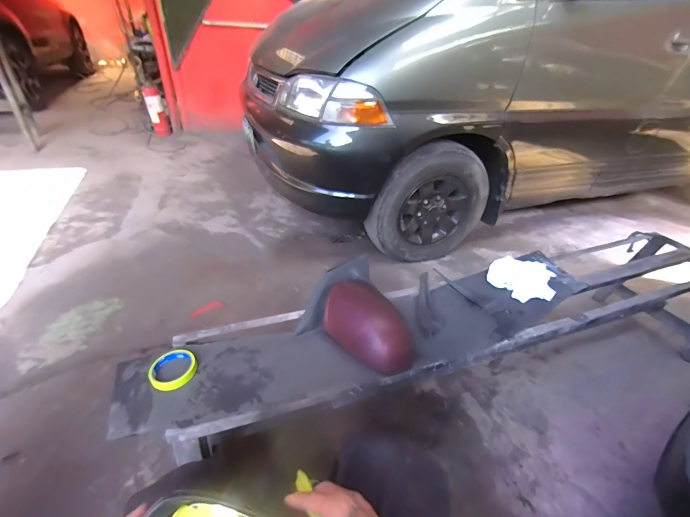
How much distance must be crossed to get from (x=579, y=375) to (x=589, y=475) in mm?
285

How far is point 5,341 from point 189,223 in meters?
0.944

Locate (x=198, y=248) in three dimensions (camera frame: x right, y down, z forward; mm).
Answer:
(-791, -54, 1792)

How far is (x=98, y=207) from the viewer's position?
2.039m

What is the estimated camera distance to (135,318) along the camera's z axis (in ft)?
4.367

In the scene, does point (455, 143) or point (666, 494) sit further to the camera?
point (455, 143)

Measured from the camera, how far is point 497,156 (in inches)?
60.48

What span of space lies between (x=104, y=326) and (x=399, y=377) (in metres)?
1.173

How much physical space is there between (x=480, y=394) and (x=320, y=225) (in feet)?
4.468

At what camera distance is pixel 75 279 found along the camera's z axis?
1.430 meters

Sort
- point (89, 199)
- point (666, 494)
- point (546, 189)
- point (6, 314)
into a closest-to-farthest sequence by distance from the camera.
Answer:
point (666, 494), point (6, 314), point (546, 189), point (89, 199)

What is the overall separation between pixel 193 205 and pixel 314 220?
739 mm

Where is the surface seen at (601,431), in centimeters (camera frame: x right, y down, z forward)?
(75.0, 50.6, 97.0)

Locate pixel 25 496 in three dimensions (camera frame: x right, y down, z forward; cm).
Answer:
(-76.5, 57.0, 79.6)

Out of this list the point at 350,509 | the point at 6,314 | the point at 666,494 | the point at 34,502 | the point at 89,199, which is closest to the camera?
the point at 350,509

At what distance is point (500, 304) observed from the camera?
0.873 meters

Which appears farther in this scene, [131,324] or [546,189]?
[546,189]

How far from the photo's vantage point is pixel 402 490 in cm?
45.1

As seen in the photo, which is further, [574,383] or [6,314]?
[6,314]

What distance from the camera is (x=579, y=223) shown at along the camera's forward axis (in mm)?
2145

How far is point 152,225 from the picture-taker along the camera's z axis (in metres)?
1.848

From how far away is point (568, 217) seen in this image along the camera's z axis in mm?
2252

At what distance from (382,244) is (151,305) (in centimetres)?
106.4
